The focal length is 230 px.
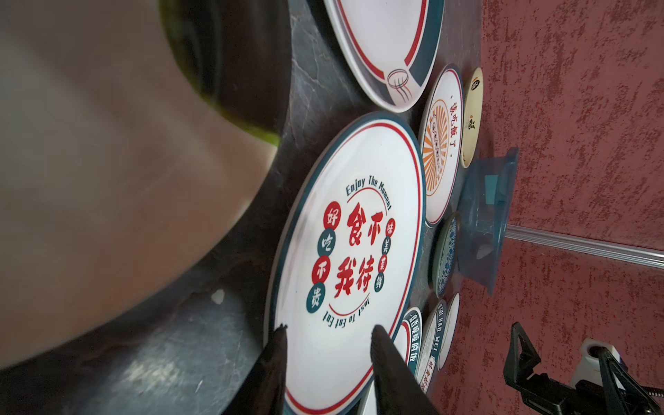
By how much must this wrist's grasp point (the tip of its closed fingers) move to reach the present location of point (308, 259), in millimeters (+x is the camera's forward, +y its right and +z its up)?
(39, -11, 22)

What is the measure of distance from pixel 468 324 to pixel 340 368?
778 millimetres

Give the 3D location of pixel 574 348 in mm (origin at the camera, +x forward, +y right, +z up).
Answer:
(629, 661, -360)

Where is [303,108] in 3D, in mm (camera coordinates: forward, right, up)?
(125, -14, 49)

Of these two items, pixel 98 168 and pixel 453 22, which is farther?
pixel 453 22

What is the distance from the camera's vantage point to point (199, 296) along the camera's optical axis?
0.315 ft

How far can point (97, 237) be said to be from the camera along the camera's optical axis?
6.4cm

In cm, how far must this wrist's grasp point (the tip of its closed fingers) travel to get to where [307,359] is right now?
6.0

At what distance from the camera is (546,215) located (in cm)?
73.3

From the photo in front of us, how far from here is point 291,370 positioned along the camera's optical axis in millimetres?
126

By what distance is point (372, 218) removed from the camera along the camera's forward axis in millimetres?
187

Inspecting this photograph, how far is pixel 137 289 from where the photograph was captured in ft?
0.212

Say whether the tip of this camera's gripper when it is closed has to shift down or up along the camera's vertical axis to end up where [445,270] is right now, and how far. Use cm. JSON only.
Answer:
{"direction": "down", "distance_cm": 7.1}

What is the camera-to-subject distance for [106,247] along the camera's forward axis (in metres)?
0.064

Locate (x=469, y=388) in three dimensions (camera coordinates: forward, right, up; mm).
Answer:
(673, 405, -494)

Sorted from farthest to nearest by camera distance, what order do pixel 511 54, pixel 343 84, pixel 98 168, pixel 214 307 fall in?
1. pixel 511 54
2. pixel 343 84
3. pixel 214 307
4. pixel 98 168

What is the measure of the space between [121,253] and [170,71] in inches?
2.10

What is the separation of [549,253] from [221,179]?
104.1 cm

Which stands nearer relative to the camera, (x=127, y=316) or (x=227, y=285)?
(x=127, y=316)

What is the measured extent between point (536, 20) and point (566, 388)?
22.09 inches

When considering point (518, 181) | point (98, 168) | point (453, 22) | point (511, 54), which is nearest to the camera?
point (98, 168)

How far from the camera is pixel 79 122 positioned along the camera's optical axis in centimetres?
6.1

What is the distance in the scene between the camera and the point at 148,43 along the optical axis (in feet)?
0.225

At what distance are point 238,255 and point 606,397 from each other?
0.439 m

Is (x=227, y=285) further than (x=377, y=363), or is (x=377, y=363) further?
(x=227, y=285)

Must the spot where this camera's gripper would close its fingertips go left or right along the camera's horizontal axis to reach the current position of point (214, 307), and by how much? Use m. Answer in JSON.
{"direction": "left", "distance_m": 0.050}

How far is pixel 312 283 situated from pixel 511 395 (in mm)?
829
